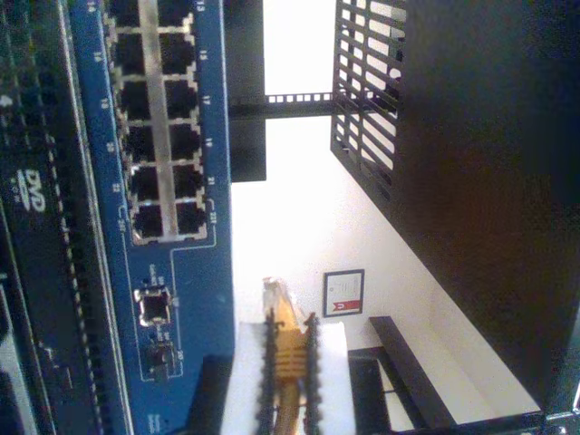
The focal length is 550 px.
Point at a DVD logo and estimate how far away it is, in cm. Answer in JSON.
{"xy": [29, 177], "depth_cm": 16.6}
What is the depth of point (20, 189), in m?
0.167
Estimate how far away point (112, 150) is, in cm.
17.8
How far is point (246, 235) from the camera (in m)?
3.675
